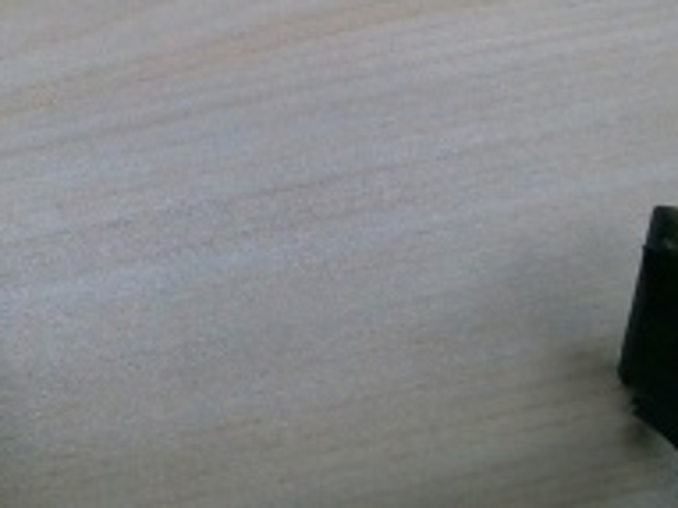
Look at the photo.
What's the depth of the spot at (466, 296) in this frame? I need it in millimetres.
Approximately 145 mm
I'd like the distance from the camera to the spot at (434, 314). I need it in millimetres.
Approximately 142 mm
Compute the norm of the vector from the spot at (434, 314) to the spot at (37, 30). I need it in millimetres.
Approximately 98 mm
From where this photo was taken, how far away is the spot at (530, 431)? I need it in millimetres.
Approximately 137 mm
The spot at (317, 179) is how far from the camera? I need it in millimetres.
Approximately 149 mm
